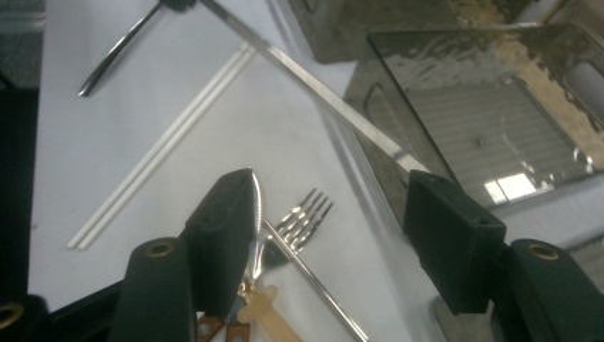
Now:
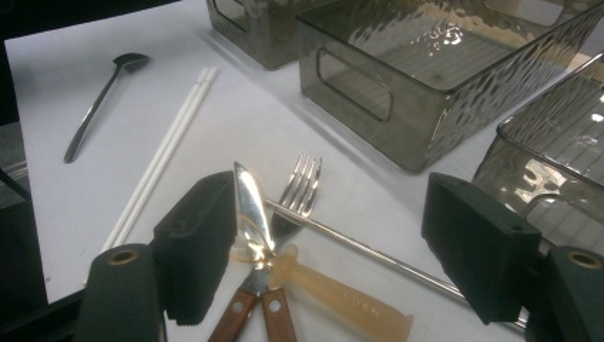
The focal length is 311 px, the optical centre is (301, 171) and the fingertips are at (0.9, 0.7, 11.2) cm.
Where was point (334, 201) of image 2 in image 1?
[328, 244]
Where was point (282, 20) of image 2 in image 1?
[353, 17]
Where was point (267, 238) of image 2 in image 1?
[254, 263]
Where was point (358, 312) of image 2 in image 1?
out of view
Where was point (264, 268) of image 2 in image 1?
[240, 297]
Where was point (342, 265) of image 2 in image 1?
[314, 324]
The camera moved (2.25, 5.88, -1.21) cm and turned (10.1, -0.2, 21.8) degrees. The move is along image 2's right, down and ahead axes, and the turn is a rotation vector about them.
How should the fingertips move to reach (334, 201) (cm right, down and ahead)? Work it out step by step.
Same point in image 1: (328, 244)
Lens distortion: small
Without the rotation = (328, 244) rotated by (-10.1, 0.2, -21.8) degrees = (368, 287)
Parallax in y = 287 - 201 = 86 px
Pixels from centre = 287 - 171 = 116 px
Depth = (focal length * move down - pixels from centre * move ahead) / parallax = (311 * 5.88 - 116 * (-1.21)) / 86 = (1828.68 - (-140.36)) / 86 = 1969.04 / 86 = 22.9 cm
Right of the camera = (x - centre x) * depth / focal length = (334 - 301) * 22.9 / 311 = 2.4 cm
Down from the camera = (y - centre y) * depth / focal length = (201 - 171) * 22.9 / 311 = 2.2 cm
Offset = (right, down, depth) - fingertips = (2.4, 2.2, 22.9) - (0.9, 0.7, 11.2) = (1.5, 1.5, 11.7) cm
Between the fingers? no
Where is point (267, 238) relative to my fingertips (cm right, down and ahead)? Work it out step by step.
Same point in image 1: (254, 263)
Lens distortion: small
Without the rotation = (254, 263) rotated by (-10.1, 0.2, -21.8) degrees = (303, 337)
Parallax in y = 337 - 238 = 99 px
Pixels from centre = 337 - 171 = 166 px
Depth = (focal length * move down - pixels from centre * move ahead) / parallax = (311 * 5.88 - 166 * (-1.21)) / 99 = (1828.68 - (-200.86)) / 99 = 2029.54 / 99 = 20.5 cm
Right of the camera = (x - centre x) * depth / focal length = (267 - 301) * 20.5 / 311 = -2.2 cm
Down from the camera = (y - centre y) * depth / focal length = (238 - 171) * 20.5 / 311 = 4.4 cm
Offset = (right, down, depth) - fingertips = (-2.2, 4.4, 20.5) - (0.9, 0.7, 11.2) = (-3.1, 3.7, 9.3) cm
Between the fingers? no
